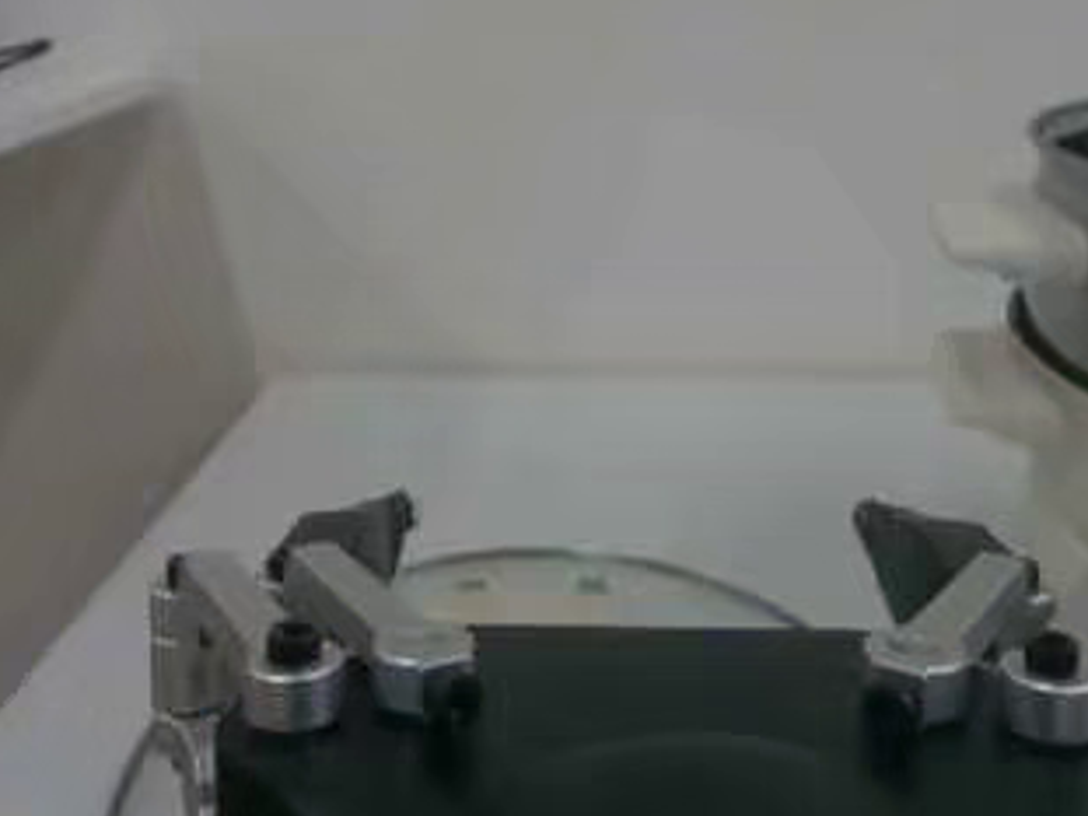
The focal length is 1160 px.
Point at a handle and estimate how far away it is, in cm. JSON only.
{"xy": [998, 232], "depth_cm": 39.7}
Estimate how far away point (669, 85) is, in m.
0.736
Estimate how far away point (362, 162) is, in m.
0.759
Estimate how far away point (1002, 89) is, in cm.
72.3
